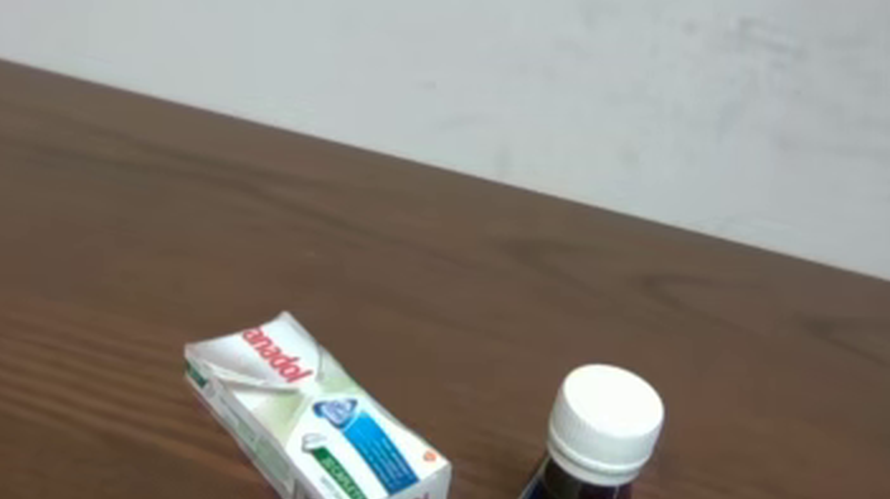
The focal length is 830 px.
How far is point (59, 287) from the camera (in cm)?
40.6
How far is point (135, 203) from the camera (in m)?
0.490
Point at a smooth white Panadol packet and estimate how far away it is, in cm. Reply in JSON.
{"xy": [356, 472], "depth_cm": 29.5}
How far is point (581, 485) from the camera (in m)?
0.226
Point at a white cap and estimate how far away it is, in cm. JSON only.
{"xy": [609, 406], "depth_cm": 22.2}
